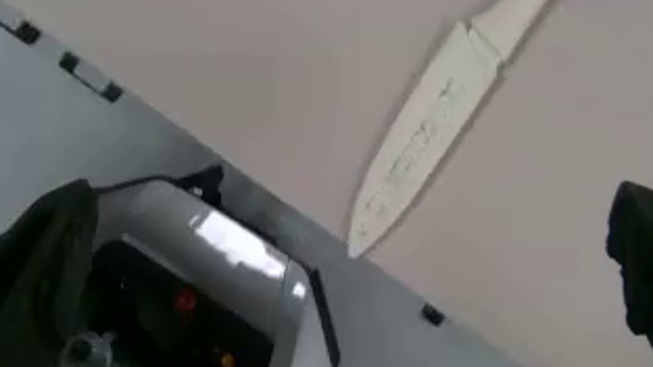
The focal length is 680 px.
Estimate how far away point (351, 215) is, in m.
0.29
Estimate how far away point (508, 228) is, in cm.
27.9
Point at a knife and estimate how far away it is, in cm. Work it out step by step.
Location: (472, 55)
Edge pixels: (447, 35), (501, 72)
Apparent size = sqrt((501 - 447)^2 + (72 - 35)^2) = 65 px
Physical size: about 2.7 cm
Distance = focal length * physical size / apparent size = 680 * 2.7 / 65 = 28.2 cm
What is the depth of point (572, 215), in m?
0.28
